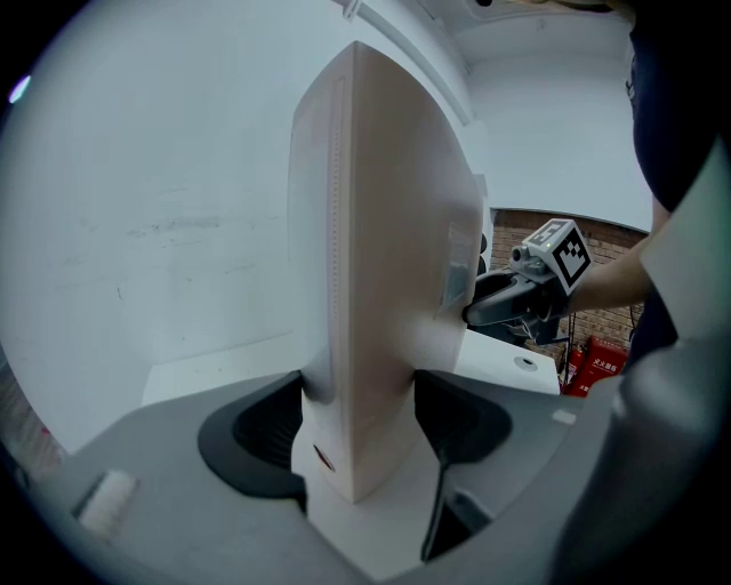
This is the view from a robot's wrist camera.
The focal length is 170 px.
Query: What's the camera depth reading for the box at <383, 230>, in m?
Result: 0.061 metres
